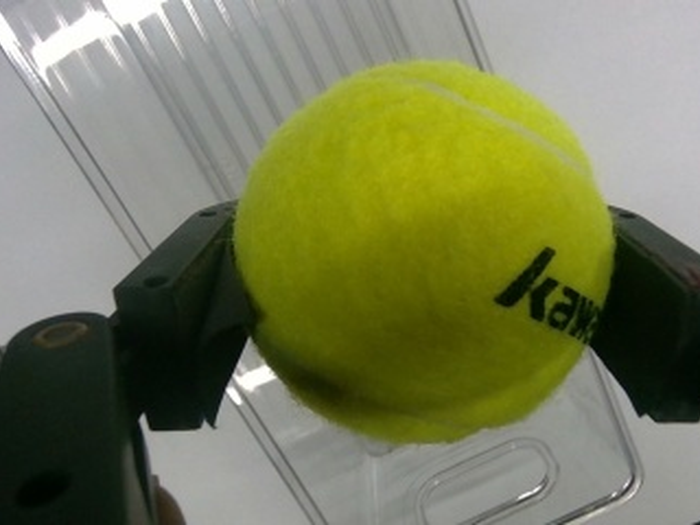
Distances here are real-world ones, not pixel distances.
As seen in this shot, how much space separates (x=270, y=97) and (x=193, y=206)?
52 millimetres

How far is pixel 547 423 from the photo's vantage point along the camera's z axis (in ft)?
0.729

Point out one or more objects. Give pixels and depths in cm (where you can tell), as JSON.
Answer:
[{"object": "clear tray", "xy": [200, 75]}, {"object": "yellow ball", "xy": [425, 248], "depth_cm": 5.3}]

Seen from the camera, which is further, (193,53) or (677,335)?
(193,53)

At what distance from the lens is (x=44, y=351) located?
2.69 inches

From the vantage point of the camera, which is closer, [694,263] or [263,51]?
[694,263]

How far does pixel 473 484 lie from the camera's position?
9.05 inches

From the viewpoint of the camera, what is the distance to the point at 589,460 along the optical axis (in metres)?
0.228

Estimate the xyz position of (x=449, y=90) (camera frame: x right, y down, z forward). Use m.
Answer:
(0.013, -0.023, 0.062)

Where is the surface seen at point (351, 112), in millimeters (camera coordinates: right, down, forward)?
(0, -19, 60)

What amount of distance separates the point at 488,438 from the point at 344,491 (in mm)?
74

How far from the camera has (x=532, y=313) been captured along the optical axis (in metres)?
0.055

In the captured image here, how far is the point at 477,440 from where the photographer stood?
0.224m

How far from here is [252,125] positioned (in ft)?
0.611

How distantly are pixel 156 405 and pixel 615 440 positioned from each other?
231 mm

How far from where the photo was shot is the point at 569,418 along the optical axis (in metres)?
0.222

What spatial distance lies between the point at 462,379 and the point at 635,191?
0.178 metres
